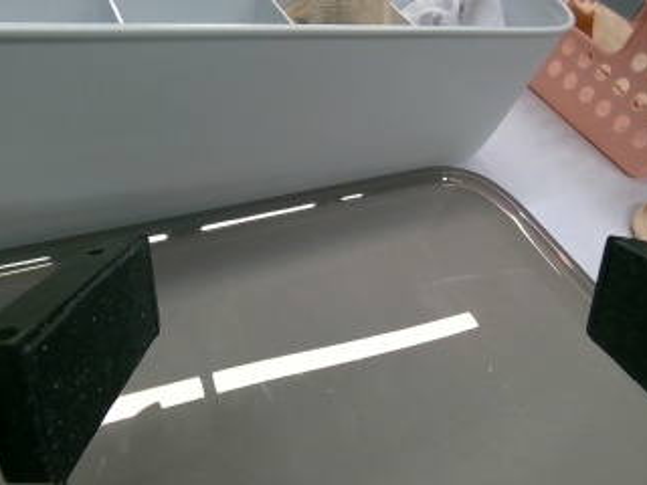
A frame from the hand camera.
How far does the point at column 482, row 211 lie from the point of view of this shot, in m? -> The depth is 0.205 m.
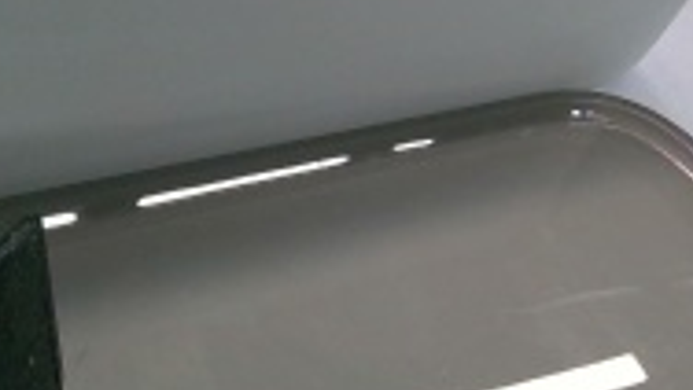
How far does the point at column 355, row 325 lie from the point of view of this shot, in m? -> The depth is 0.153 m.
